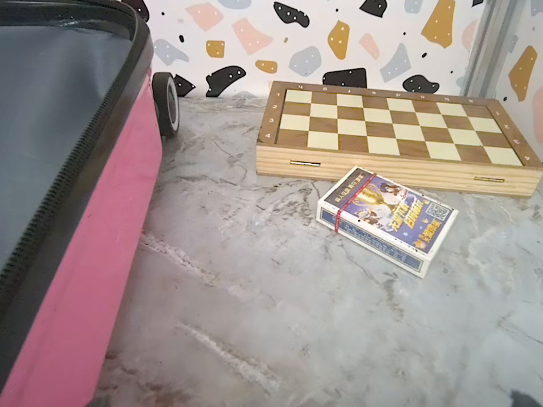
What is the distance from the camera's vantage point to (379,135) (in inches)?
13.38

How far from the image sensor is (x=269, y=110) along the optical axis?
1.208 ft

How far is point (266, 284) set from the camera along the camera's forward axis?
258mm

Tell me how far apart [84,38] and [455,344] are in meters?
0.31

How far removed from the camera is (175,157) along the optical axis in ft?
1.19

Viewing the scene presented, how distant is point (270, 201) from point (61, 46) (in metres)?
0.18

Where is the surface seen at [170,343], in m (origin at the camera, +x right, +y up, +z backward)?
(-0.054, -0.072, -0.229)

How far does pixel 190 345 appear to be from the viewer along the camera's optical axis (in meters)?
0.23

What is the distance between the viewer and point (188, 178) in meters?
0.34

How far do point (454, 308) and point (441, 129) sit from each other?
0.17 m

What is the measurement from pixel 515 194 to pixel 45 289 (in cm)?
33.9

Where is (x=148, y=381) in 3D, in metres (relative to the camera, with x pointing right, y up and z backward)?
(-0.062, -0.085, -0.213)

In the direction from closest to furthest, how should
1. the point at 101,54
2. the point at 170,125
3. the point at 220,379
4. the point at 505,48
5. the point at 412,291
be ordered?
the point at 220,379 < the point at 412,291 < the point at 101,54 < the point at 170,125 < the point at 505,48

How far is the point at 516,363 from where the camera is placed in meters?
0.21

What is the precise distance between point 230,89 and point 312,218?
0.25 m

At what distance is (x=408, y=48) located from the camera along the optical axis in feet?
1.52

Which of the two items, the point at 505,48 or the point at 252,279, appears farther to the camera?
the point at 505,48

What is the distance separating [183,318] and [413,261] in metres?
0.15

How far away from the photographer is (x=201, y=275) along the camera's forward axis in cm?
26.4

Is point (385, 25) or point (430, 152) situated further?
point (385, 25)

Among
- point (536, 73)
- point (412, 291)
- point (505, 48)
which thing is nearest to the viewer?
point (412, 291)

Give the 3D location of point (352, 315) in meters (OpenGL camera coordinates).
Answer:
(0.050, -0.064, -0.240)

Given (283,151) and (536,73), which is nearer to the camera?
(283,151)
